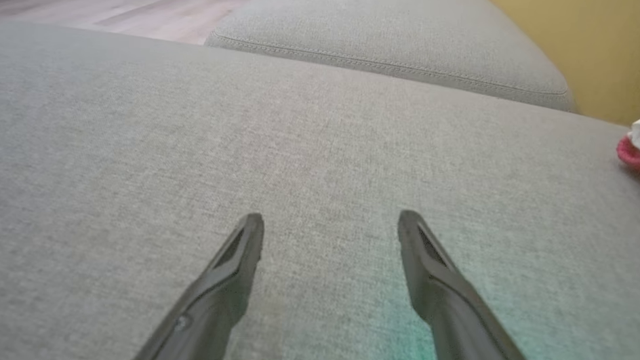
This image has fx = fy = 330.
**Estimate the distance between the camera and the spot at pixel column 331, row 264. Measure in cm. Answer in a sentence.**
Along the camera's viewing axis, the spot at pixel column 331, row 264 is 12 centimetres out.

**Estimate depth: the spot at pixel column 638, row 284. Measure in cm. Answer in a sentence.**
In this image, the depth of the spot at pixel column 638, row 284 is roughly 13 centimetres.

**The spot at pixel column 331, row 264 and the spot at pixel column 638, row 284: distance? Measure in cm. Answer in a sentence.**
The distance of the spot at pixel column 331, row 264 from the spot at pixel column 638, row 284 is about 12 centimetres.

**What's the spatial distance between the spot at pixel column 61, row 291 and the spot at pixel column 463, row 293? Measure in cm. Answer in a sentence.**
Between the spot at pixel column 61, row 291 and the spot at pixel column 463, row 293, the distance is 11 centimetres.

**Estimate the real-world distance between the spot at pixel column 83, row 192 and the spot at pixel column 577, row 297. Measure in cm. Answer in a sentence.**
The 3D distance between the spot at pixel column 83, row 192 and the spot at pixel column 577, row 297 comes to 19 centimetres.

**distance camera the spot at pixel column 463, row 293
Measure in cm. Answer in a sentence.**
The camera is separated from the spot at pixel column 463, row 293 by 7 centimetres.

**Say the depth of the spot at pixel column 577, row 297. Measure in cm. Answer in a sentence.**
Relative to the camera, the spot at pixel column 577, row 297 sits at a depth of 12 centimetres.

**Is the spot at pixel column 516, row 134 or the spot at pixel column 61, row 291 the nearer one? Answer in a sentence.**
In the comparison between the spot at pixel column 516, row 134 and the spot at pixel column 61, row 291, the closer to the camera is the spot at pixel column 61, row 291.

